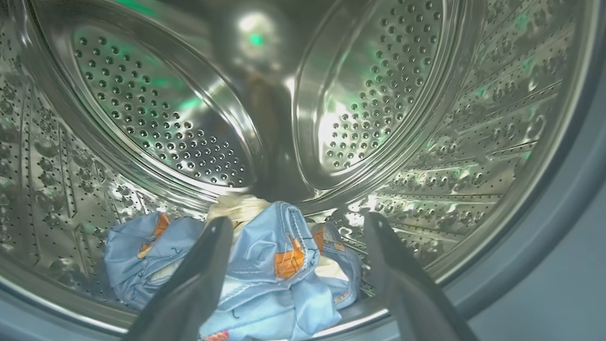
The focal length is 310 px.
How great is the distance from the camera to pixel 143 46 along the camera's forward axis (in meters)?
0.380

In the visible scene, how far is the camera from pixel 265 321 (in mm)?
188

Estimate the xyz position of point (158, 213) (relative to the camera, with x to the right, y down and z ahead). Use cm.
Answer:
(-16.3, 4.9, 34.4)

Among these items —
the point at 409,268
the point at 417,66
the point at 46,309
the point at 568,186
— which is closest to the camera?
the point at 409,268

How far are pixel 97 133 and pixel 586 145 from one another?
0.493m

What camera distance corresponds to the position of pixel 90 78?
0.393 meters

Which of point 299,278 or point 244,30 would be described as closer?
point 299,278

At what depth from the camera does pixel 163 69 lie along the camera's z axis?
0.394 m

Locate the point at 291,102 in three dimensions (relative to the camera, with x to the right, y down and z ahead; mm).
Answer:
(-16, -90, 419)

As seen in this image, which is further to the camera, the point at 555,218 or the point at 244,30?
the point at 244,30

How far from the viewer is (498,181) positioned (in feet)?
0.980

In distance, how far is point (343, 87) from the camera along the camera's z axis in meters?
0.429

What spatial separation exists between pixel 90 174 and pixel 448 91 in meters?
0.472

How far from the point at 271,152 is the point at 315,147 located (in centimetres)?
6.7

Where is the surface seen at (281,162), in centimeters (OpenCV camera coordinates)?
(-3.3, -1.1, 46.7)

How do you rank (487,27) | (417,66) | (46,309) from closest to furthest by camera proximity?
(46,309)
(487,27)
(417,66)

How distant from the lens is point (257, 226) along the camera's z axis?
0.789 ft

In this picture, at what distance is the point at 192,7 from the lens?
356 millimetres

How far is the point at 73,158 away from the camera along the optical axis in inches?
14.48

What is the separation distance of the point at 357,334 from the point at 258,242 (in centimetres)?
9.5

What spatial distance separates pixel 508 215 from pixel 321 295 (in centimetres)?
12.1

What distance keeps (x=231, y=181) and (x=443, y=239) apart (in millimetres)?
309

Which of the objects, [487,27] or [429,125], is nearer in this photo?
[487,27]
